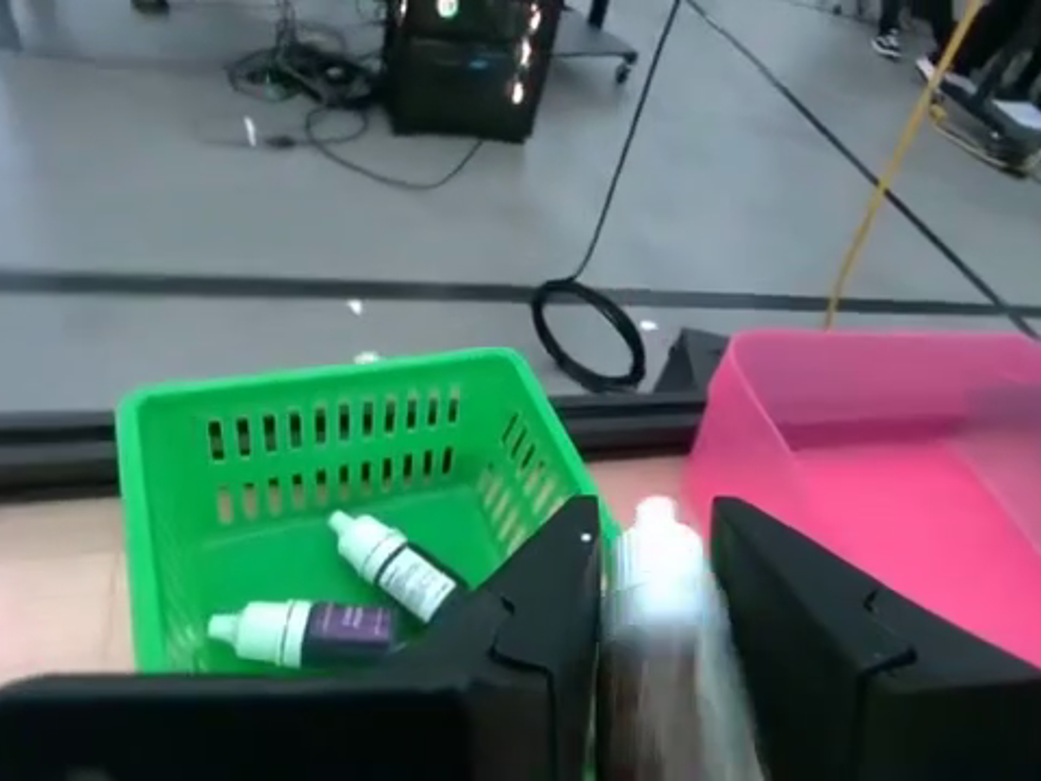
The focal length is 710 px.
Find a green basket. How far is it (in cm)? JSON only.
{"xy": [415, 441], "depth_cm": 23.1}
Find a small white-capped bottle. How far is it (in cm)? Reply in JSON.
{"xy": [391, 562], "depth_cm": 21.2}
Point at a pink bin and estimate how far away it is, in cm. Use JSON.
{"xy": [935, 447], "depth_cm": 35.3}
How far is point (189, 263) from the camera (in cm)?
151.5
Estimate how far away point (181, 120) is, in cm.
188.0
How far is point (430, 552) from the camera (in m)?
0.233
